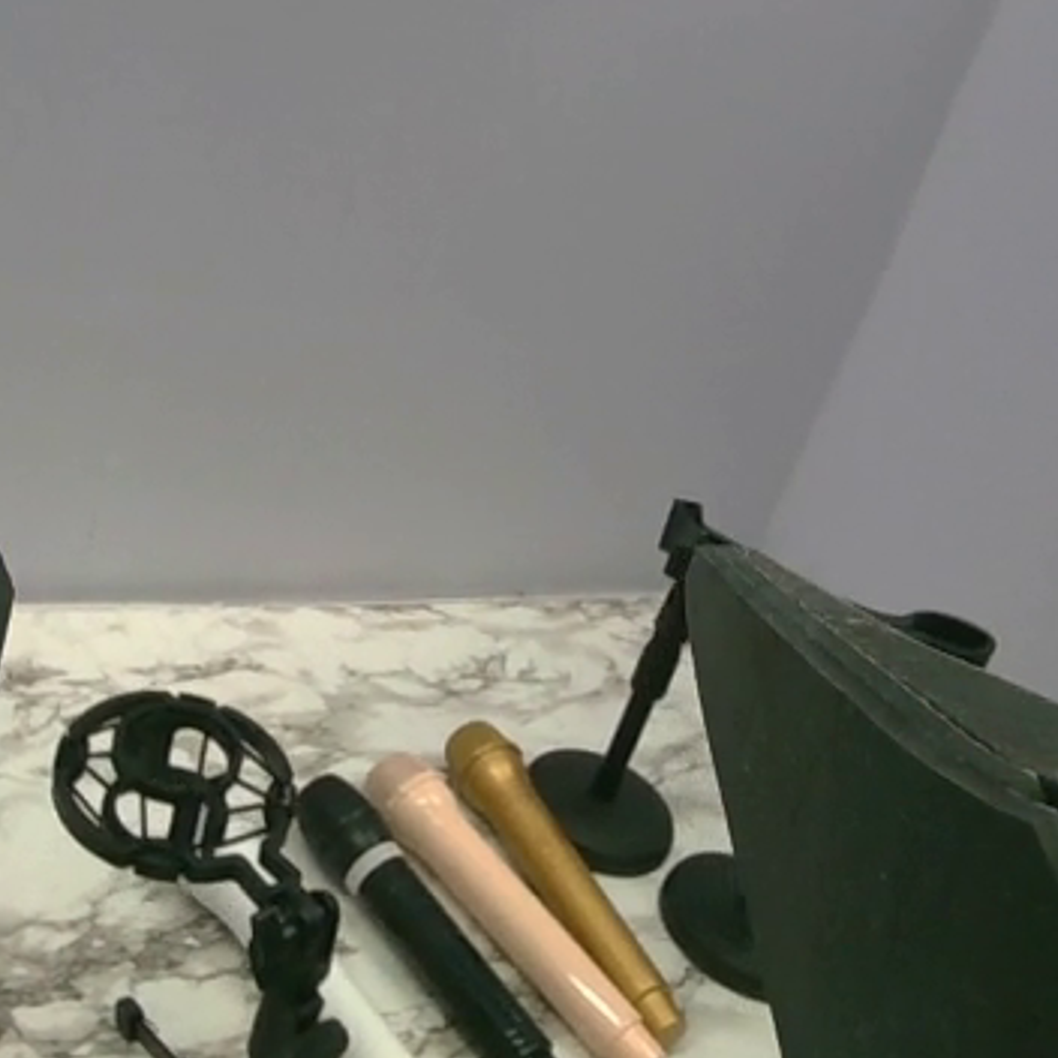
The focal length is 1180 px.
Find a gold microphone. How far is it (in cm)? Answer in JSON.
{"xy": [488, 767], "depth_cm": 76.8}
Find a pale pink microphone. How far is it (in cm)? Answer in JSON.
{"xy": [413, 798], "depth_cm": 71.9}
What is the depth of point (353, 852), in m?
0.671
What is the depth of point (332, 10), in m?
0.755
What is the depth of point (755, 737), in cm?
12.3
